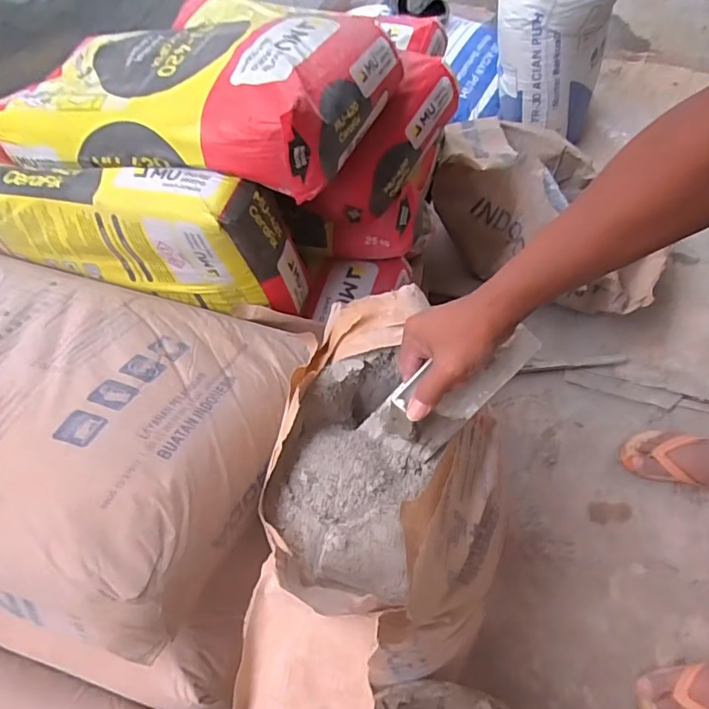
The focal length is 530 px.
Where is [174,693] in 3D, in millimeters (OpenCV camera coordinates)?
(-167, 318, 499)

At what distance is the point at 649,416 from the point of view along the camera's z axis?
96.3 cm

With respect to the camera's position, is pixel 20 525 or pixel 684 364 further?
pixel 684 364

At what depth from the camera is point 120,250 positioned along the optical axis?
2.053 feet

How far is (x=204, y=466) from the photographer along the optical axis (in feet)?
1.588

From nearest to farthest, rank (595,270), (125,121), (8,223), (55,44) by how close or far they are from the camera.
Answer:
1. (595,270)
2. (125,121)
3. (8,223)
4. (55,44)

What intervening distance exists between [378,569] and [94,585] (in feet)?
0.710

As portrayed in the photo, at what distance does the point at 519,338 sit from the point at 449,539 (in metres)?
0.204

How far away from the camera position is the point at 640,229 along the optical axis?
0.360m

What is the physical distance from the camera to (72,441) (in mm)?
470

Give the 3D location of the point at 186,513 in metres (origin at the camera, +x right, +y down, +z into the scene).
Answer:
(-0.138, 0.134, 0.448)

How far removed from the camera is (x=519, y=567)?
2.846ft

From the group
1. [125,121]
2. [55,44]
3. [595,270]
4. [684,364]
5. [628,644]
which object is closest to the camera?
[595,270]

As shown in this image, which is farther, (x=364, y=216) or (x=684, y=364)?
(x=684, y=364)

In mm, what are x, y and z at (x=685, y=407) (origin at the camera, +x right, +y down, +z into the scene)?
(635, 103, 959)

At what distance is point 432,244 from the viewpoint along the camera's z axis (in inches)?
42.64

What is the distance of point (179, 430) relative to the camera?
499 mm

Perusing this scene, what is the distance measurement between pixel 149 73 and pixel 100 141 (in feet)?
0.317

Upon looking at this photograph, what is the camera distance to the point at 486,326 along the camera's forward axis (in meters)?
0.425

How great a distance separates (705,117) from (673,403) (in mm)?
792

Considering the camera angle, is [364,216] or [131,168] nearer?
[131,168]

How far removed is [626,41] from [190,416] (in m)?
1.753

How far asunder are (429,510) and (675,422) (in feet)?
2.370
